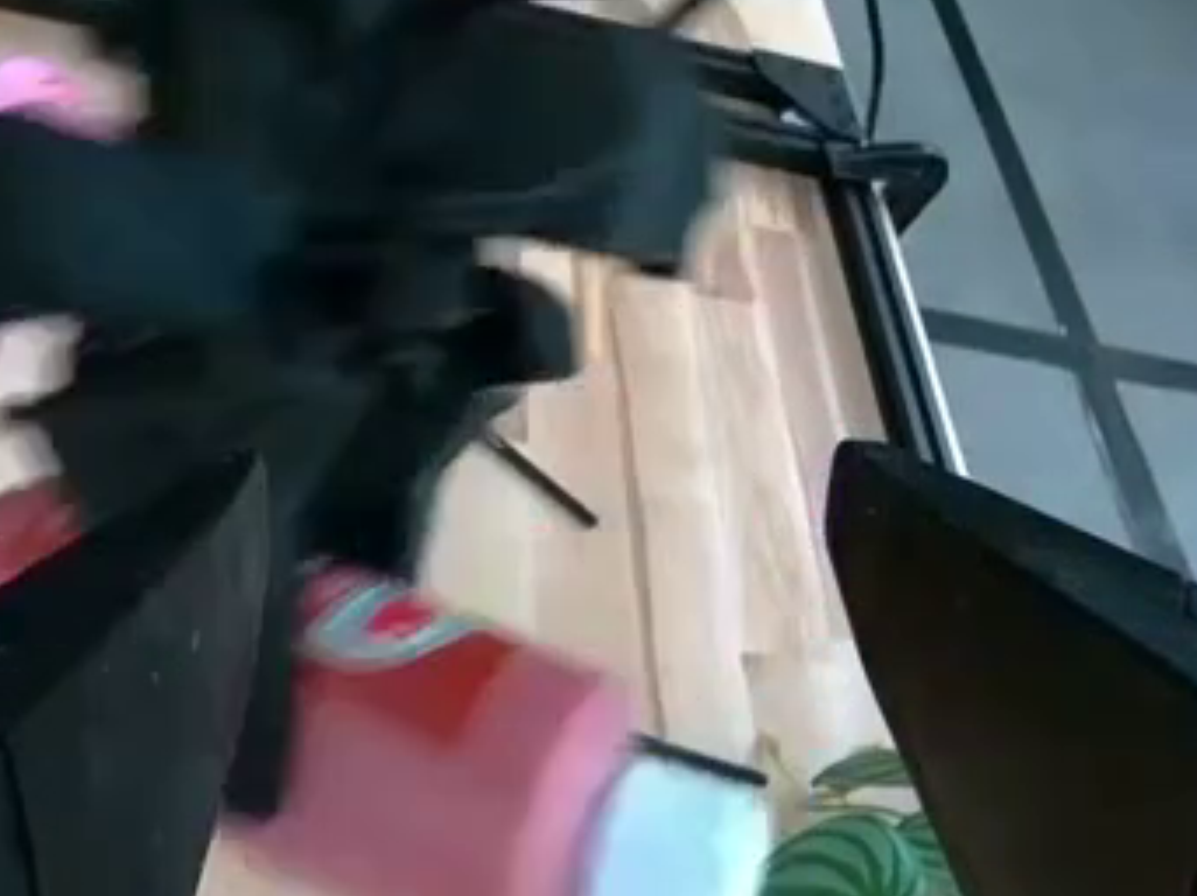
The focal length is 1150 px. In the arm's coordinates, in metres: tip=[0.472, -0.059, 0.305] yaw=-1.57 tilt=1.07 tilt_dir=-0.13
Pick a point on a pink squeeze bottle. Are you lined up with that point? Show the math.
Pink squeeze bottle: at (484, 813)
Going straight down, the gripper lands at: (393, 801)
Error right in the image ~ 0.013 m
Error up in the image ~ -0.003 m
Image right, in the arm's axes = (cos(yaw), sin(yaw)) = (cos(-1.57), sin(-1.57)) = (0.001, -1.000)
Image up, in the arm's axes = (-sin(yaw), cos(yaw)) = (1.000, 0.001)
Move = error right * image right + error up * image up = 0.013 * (0.001, -1.000) + (-0.003) * (1.000, 0.001) = (-0.003, -0.013) m
Target = tip + move = (0.472, -0.059) + (-0.003, -0.013) = (0.469, -0.072) m
Length of the move = sqrt((-0.003)**2 + (-0.013)**2) = 0.013 m
Lined up (within 0.02 m)? 0.013 < 0.02, so yes
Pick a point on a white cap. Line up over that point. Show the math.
White cap: at (677, 852)
Going straight down, the gripper lands at: (393, 801)
Error right in the image ~ 0.042 m
Error up in the image ~ -0.008 m
Image right, in the arm's axes = (cos(yaw), sin(yaw)) = (cos(-1.57), sin(-1.57)) = (0.001, -1.000)
Image up, in the arm's axes = (-sin(yaw), cos(yaw)) = (1.000, 0.001)
Move = error right * image right + error up * image up = 0.042 * (0.001, -1.000) + (-0.008) * (1.000, 0.001) = (-0.008, -0.042) m
Target = tip + move = (0.472, -0.059) + (-0.008, -0.042) = (0.464, -0.101) m
Length of the move = sqrt((-0.008)**2 + (-0.042)**2) = 0.043 m
Already lined up (within 0.02 m)? 0.043 >= 0.02, so no
